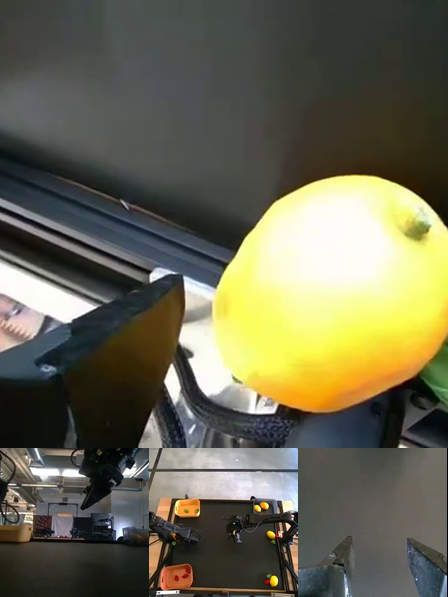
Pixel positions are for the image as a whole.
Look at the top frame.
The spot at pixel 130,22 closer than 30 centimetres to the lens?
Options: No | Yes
Yes
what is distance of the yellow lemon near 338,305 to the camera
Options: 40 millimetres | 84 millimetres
84 millimetres
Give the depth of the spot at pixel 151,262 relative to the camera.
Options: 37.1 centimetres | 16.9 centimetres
16.9 centimetres
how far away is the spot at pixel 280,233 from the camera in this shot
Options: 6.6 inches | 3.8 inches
3.8 inches
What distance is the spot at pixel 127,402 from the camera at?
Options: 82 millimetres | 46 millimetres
82 millimetres
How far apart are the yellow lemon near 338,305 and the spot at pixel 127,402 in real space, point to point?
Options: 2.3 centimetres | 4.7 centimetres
4.7 centimetres
